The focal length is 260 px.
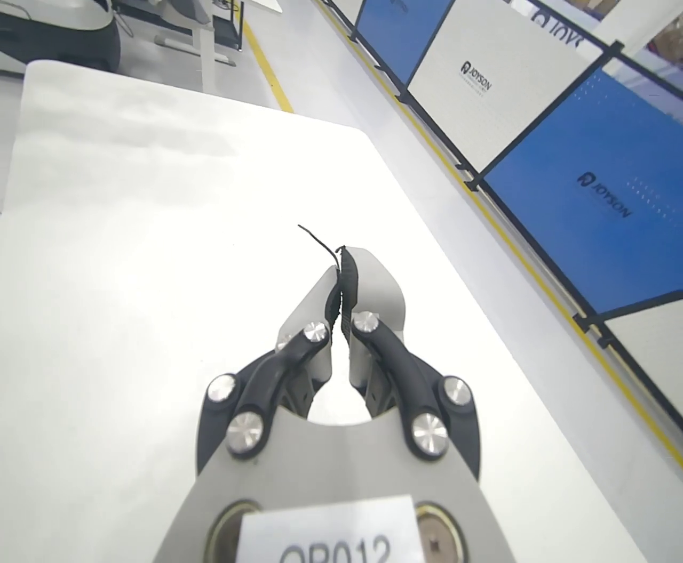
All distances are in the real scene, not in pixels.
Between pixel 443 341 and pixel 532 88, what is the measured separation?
2364 mm

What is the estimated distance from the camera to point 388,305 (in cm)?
10.1

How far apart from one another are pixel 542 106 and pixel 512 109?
0.670 ft

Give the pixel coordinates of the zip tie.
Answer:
(320, 242)

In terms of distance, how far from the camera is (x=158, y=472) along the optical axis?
0.181 meters

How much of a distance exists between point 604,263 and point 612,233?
0.196 metres

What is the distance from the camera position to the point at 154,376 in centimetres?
20.9

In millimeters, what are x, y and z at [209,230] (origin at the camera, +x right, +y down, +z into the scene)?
(-173, -51, 304)

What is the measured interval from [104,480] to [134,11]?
2.397m

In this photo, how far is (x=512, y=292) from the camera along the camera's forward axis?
63.78 inches

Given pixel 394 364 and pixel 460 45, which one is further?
pixel 460 45

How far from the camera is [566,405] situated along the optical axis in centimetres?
126.8

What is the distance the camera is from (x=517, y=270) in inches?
70.63

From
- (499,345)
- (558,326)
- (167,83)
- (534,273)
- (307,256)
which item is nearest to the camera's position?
(307,256)

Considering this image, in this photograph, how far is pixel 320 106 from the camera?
184.8cm

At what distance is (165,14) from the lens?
24.2 cm

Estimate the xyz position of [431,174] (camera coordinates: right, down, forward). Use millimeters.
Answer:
(724, -802, 2018)

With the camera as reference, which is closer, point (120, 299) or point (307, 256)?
point (120, 299)
